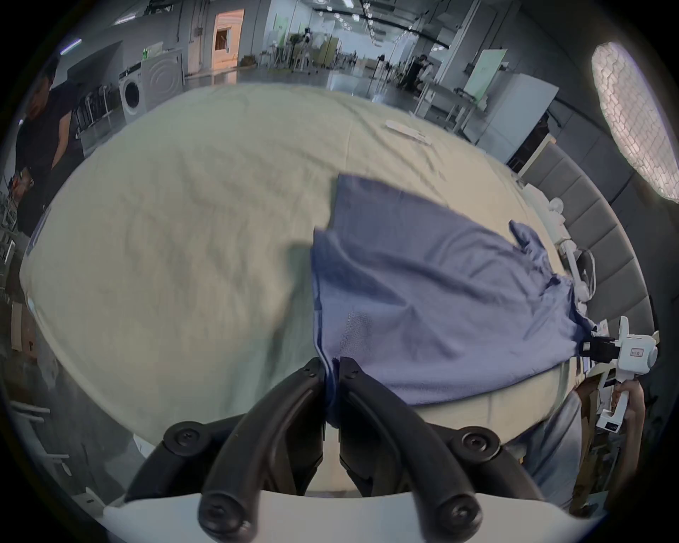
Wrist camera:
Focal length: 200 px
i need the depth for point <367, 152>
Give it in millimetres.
Point <367, 152> sits about 358 mm away.

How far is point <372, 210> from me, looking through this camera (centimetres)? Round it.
Maybe 26 cm.

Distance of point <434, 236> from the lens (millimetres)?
The depth is 256 mm.

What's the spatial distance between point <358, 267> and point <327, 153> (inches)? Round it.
Roughly 10 in.

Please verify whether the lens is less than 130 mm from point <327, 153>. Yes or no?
no

